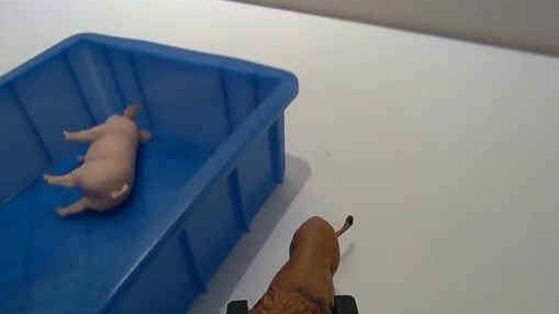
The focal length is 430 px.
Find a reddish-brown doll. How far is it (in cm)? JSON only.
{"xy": [309, 262], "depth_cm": 17.7}
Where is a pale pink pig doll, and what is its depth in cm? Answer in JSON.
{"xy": [100, 159], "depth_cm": 27.2}
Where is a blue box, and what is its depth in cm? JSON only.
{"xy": [185, 88], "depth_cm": 29.2}
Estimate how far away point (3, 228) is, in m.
0.269
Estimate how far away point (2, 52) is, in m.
0.465
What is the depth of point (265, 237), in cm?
26.1
